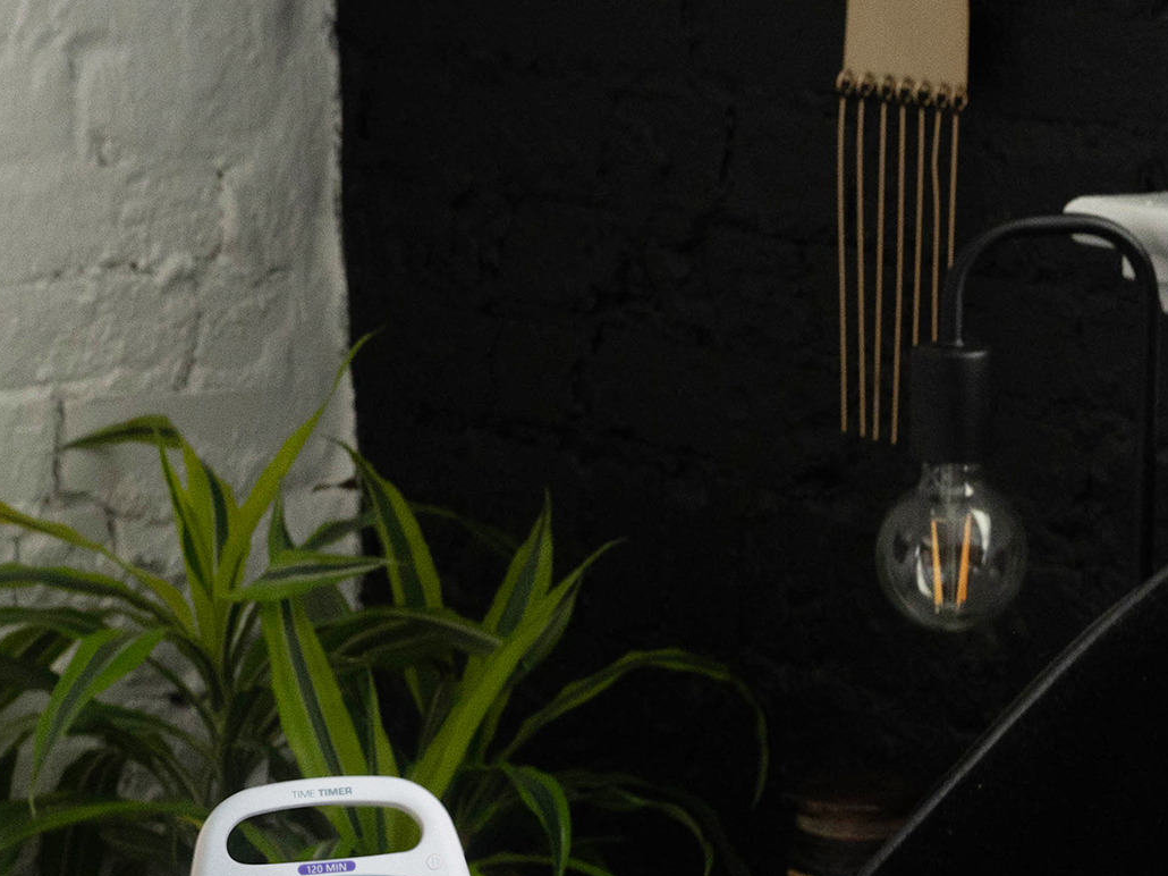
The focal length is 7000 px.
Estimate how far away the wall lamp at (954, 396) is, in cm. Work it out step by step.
Edge pixels: (1001, 223), (993, 619)
Actual span: about 17.9 cm
Span in pixels = sqrt((1001 - 993)^2 + (619 - 223)^2) = 396 px
Distance = focal length * actual span / span in pixels = 7000 * 17.9 / 396 = 316.4 cm
